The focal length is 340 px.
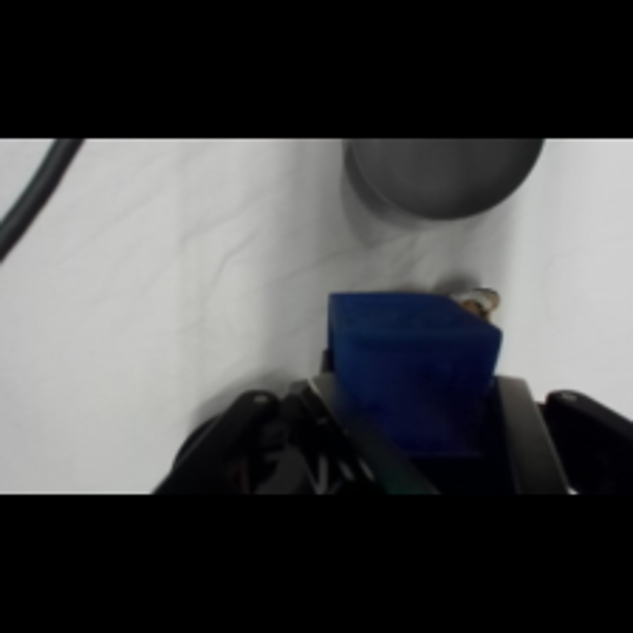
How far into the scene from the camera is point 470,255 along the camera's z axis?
1.227 ft

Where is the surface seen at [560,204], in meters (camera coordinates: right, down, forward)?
(0.262, -0.126, 0.369)

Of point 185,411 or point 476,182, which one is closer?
point 476,182

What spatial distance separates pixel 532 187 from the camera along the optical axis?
1.204 ft

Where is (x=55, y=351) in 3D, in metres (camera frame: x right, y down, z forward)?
(-0.296, 0.035, 0.385)

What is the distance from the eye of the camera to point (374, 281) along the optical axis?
37.7cm

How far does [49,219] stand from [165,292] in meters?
0.146

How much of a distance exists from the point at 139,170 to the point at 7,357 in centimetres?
25.9

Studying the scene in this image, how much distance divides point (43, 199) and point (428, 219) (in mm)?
403

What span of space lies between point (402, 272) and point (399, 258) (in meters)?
0.016

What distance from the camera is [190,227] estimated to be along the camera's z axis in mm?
372

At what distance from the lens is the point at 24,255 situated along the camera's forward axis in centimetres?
37.5

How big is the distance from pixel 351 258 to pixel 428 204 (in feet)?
0.314

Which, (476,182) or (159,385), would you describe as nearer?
(476,182)

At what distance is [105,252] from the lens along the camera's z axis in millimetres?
374

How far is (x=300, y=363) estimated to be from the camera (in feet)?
1.265

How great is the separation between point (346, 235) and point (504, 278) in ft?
0.592

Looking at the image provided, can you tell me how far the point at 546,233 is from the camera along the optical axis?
372 millimetres

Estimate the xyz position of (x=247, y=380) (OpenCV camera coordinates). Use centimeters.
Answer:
(-8.0, 6.7, 38.8)

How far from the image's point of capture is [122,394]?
39.0cm
